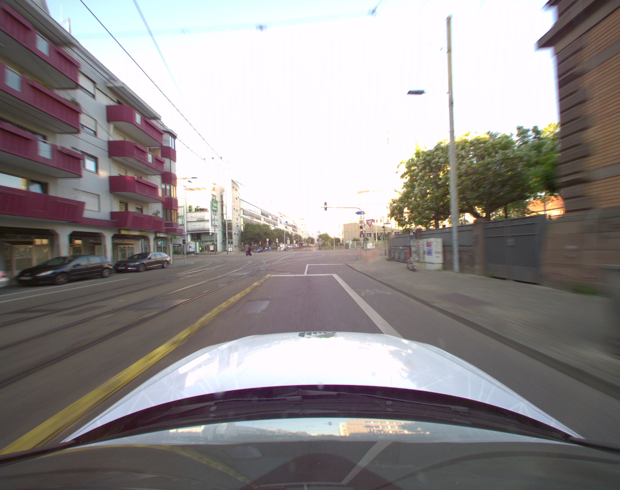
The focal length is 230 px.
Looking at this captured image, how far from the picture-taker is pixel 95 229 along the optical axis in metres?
16.8

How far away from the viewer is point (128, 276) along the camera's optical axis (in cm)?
1551

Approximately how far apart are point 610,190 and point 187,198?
87.1 meters

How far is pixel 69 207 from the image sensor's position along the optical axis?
1362 cm

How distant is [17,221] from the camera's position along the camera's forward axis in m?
12.3

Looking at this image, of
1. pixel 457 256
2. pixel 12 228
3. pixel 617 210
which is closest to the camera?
pixel 617 210

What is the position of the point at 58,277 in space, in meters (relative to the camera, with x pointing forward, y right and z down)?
(12.16, -13.40, 1.78)

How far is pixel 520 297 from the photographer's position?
5.16 m

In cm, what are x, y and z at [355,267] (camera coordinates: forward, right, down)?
(1492, 263, 150)

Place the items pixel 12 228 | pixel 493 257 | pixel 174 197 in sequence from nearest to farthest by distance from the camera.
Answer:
1. pixel 493 257
2. pixel 12 228
3. pixel 174 197

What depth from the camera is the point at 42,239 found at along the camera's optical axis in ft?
56.2

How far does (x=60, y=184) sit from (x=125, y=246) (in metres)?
11.3

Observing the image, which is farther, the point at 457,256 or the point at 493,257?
the point at 457,256

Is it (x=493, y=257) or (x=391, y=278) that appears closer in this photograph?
(x=493, y=257)

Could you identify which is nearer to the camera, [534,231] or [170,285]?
[534,231]

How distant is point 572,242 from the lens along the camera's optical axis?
526cm

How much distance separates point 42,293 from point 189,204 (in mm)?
74527

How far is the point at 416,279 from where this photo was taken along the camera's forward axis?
8682mm

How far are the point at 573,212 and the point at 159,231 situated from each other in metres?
26.9

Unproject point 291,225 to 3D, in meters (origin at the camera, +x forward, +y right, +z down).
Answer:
(44.38, -4.39, -3.39)

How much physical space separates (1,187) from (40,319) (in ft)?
40.7

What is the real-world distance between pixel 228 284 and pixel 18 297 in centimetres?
789

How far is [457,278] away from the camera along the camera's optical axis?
8.01m
